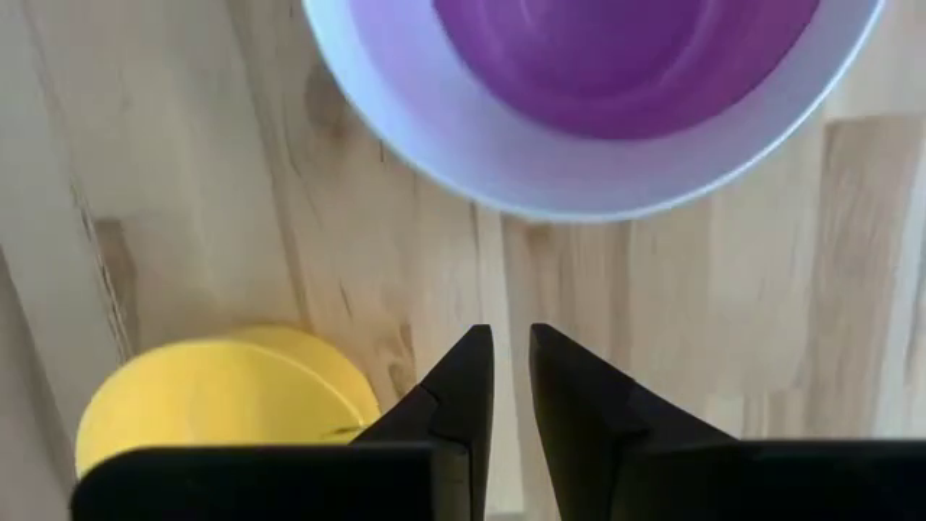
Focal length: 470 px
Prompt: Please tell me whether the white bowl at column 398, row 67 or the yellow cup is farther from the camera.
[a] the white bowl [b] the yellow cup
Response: [b] the yellow cup

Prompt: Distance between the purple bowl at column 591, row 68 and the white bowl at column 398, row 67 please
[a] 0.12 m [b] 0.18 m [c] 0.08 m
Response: [c] 0.08 m

